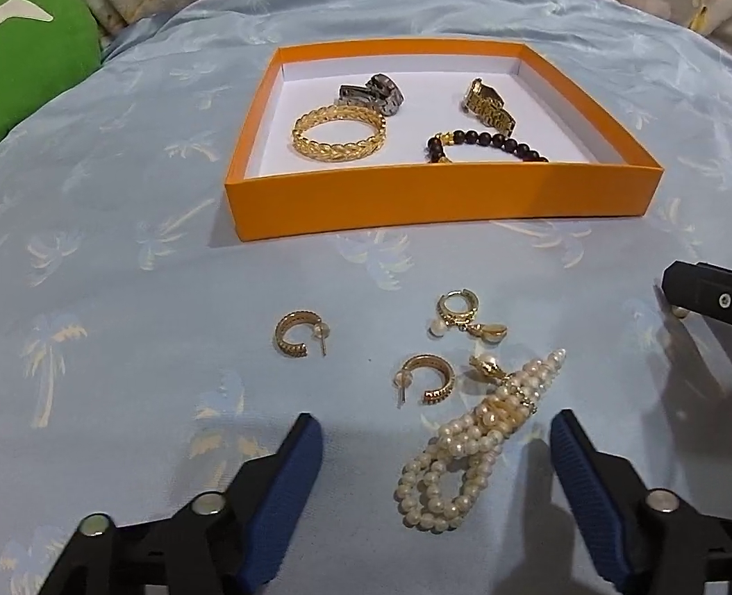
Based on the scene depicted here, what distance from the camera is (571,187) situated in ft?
0.574

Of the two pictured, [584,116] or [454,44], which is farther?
[454,44]

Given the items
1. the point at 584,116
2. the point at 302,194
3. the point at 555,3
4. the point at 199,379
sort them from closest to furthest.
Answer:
the point at 199,379 → the point at 302,194 → the point at 584,116 → the point at 555,3

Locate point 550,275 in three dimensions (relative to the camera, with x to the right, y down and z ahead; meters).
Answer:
(0.076, -0.009, 0.164)

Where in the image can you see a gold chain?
(489, 105)

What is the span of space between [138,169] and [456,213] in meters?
0.204

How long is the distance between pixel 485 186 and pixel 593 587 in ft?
0.513

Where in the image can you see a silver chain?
(372, 91)

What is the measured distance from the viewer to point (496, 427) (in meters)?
0.113

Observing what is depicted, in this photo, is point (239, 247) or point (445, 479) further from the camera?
point (239, 247)

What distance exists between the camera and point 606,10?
0.419 m

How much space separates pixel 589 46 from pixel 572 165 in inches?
13.99

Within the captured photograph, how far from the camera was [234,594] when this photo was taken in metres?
0.060

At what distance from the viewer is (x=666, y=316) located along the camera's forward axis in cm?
14.6

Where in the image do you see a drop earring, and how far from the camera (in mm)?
(464, 315), 150 mm

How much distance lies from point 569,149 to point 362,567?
25.0 cm

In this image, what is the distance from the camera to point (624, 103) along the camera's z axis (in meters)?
0.294

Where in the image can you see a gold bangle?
(338,131)

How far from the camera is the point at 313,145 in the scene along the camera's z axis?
0.224m

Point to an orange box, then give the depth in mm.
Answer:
[433,197], 176 mm

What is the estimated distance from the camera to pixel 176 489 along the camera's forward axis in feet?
0.376

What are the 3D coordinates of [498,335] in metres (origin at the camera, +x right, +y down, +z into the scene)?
(0.046, 0.013, 0.143)

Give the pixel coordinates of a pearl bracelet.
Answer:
(473,445)
